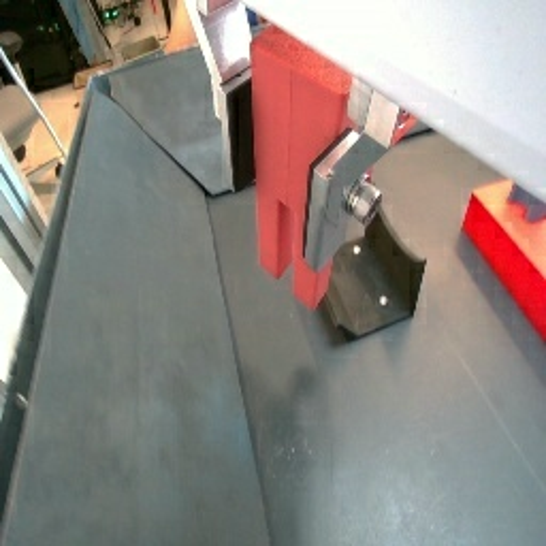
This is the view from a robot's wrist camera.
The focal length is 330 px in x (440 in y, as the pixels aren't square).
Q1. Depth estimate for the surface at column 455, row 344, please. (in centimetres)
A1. roughly 38.7 cm

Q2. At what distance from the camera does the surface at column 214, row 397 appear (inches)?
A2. roughly 13.6 in

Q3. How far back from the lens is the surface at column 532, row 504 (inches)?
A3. roughly 11.6 in

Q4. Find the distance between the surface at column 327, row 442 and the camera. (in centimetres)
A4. roughly 34.6 cm

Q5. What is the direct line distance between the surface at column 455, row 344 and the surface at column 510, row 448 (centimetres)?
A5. roughly 9.5 cm

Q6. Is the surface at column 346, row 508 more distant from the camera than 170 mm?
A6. yep

